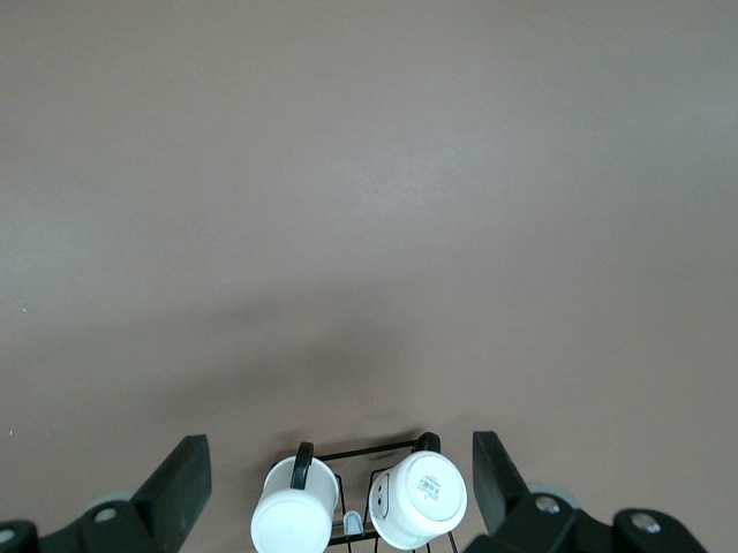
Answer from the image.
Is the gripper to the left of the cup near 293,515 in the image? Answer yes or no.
no

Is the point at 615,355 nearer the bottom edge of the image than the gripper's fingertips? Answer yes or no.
No.

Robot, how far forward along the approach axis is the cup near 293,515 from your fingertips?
It's 28.5 cm.

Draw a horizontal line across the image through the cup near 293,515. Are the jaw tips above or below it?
In the image, the jaw tips are above the cup near 293,515.

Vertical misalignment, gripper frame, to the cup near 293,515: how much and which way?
Estimate: 22.8 cm down.

